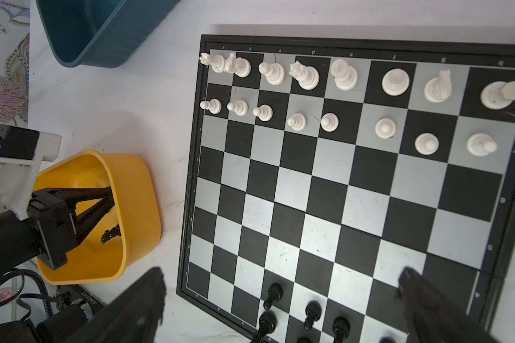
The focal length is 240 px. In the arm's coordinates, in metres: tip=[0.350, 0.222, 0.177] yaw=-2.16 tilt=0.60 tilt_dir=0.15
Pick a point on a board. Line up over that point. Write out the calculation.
Board: at (353, 201)
Where the gripper would land: (340, 196)
Error right in the image ~ 0.012 m
Error up in the image ~ -0.003 m
Image right, in the arm's axes = (cos(yaw), sin(yaw)) = (cos(-2.16), sin(-2.16)) = (-0.556, -0.831)
Image up, in the arm's axes = (-sin(yaw), cos(yaw)) = (0.831, -0.556)
Move = error right * image right + error up * image up = 0.012 * (-0.556, -0.831) + (-0.003) * (0.831, -0.556) = (-0.009, -0.008) m
Target = tip + move = (0.350, 0.222) + (-0.009, -0.008) = (0.341, 0.214) m
Distance to move = sqrt((-0.009)**2 + (-0.008)**2) = 0.012 m
Lined up already (within 0.02 m)? 0.012 < 0.02, so yes
